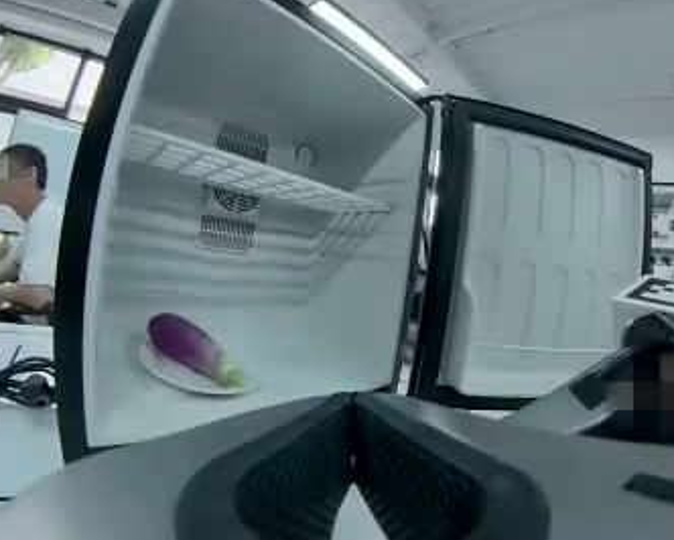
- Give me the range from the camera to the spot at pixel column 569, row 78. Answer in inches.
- 81.1in
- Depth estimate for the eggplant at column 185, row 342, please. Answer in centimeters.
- 33.6cm
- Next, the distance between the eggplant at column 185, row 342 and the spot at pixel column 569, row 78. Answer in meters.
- 3.387m
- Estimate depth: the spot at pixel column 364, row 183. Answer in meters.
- 0.501m
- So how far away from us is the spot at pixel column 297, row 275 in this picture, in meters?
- 0.562m
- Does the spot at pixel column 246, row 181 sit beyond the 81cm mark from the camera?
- No
